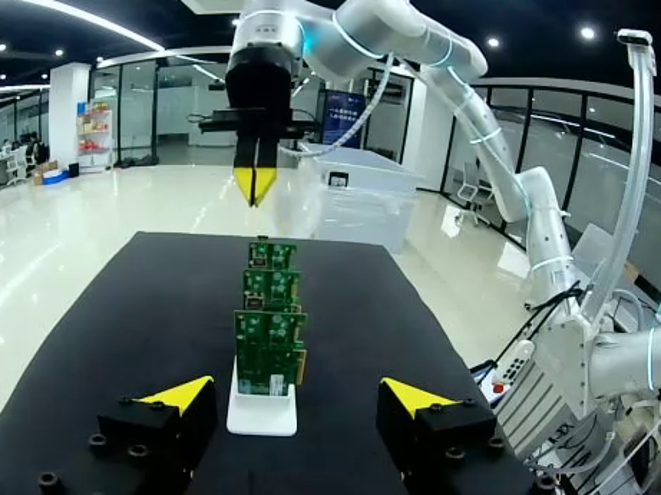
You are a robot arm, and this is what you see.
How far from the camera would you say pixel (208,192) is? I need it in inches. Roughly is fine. About 144 in.
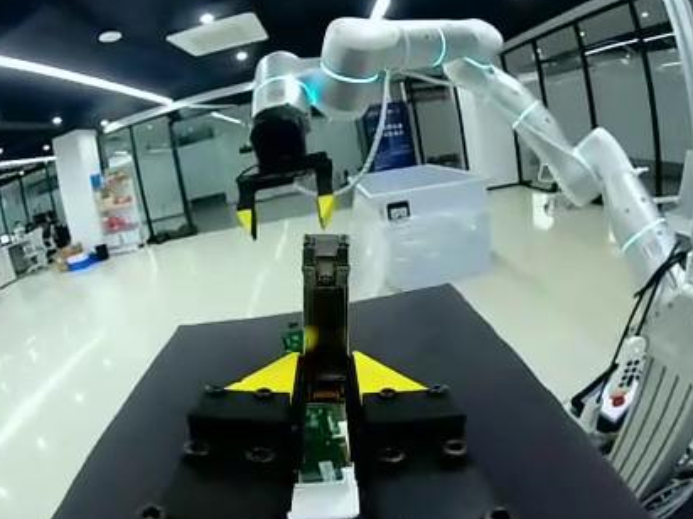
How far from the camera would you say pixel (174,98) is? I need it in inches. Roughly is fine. About 202 in.
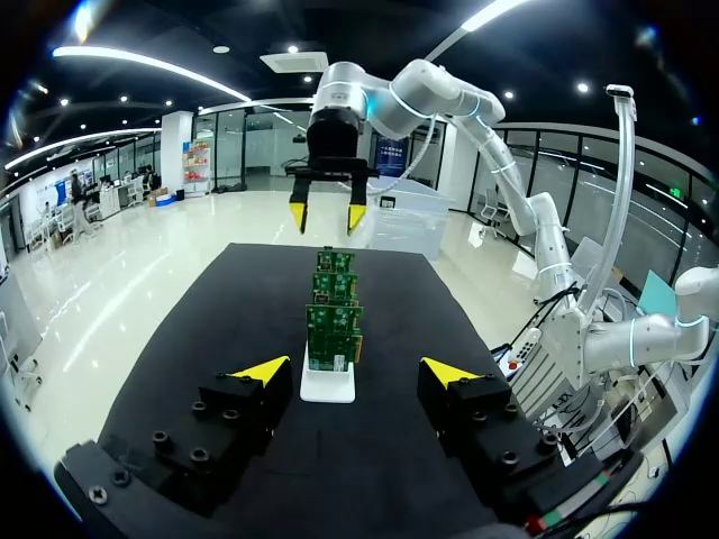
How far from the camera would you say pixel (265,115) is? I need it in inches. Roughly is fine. About 172 in.
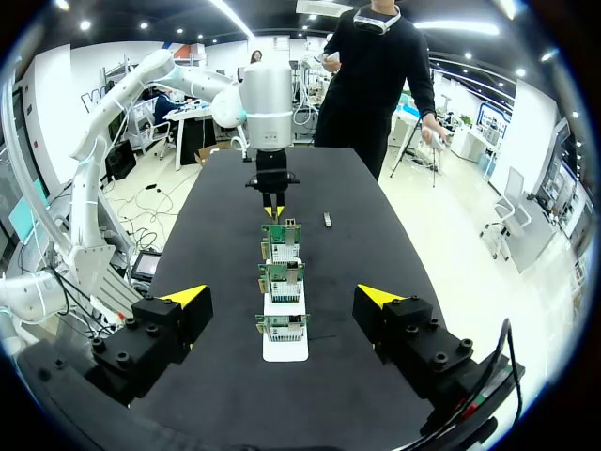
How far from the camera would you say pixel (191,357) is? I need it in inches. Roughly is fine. About 11 in.
